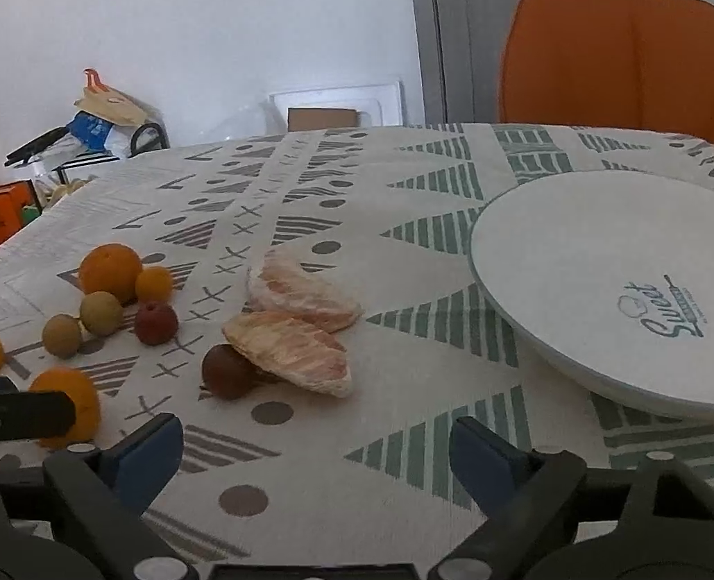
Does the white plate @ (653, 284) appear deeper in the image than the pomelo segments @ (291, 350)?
Yes.
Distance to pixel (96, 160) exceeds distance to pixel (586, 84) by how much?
1.135 meters.
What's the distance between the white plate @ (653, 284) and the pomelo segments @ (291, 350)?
0.201 meters.
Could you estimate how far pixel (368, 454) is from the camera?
0.196 meters.
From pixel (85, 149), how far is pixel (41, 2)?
0.717 meters.
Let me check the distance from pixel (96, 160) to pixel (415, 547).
2.030 meters.
